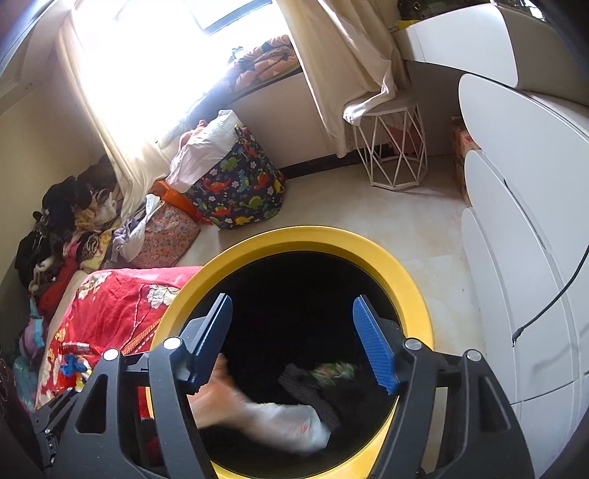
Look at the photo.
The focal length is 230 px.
Find the depth of pixel (314, 89). (in metres) Roughly is fine.
About 0.88 meters.
Find the depth of pixel (134, 299). (in metres) Roughly is fine.
About 0.32 meters.
Find the depth of pixel (130, 286). (in metres) Roughly is fine.
About 0.36 meters.
Find the depth of pixel (288, 90). (in metres) Roughly is fine.
About 1.05 meters.
Find the depth of pixel (415, 166). (in metres) Roughly is fine.
About 0.98 meters.
